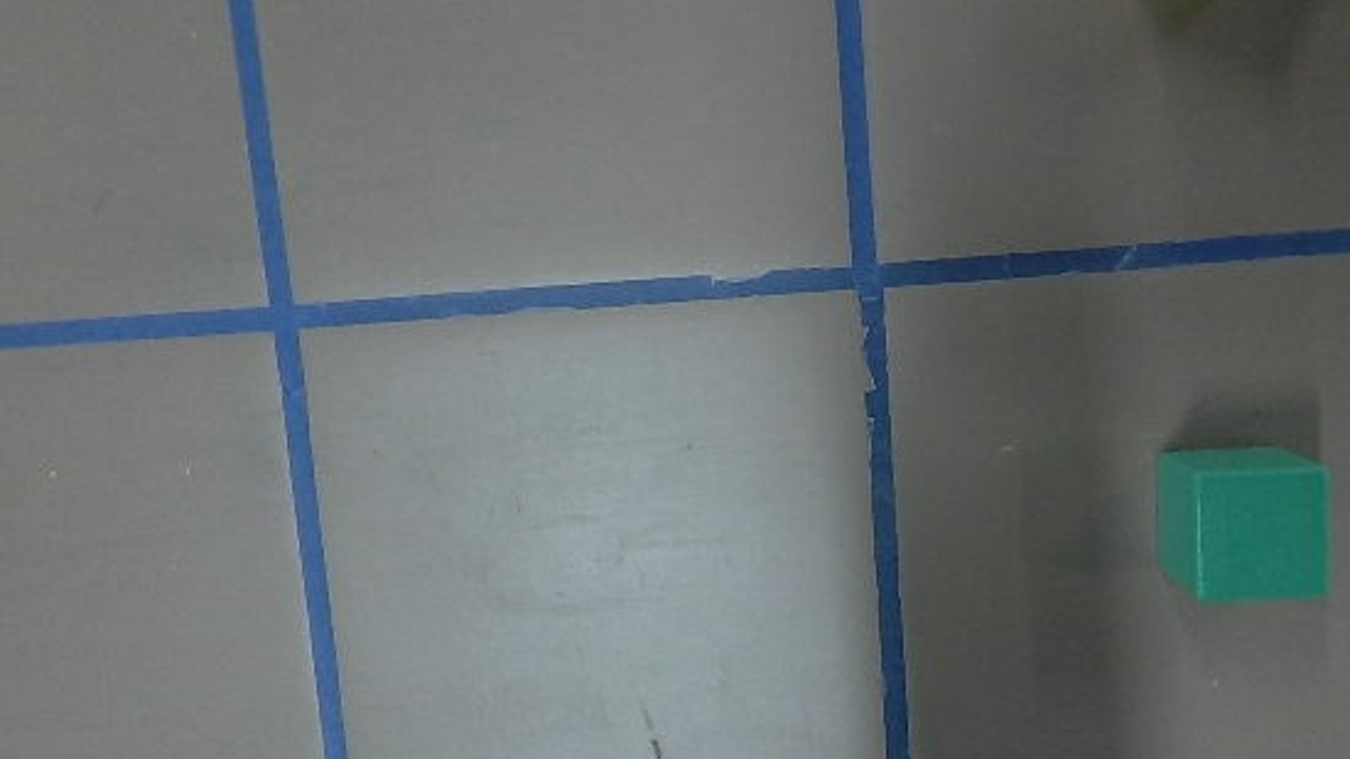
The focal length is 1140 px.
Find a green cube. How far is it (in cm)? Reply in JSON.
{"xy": [1240, 512], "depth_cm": 41.5}
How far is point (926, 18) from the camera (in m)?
0.443
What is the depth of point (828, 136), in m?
0.450
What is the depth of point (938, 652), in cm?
47.6
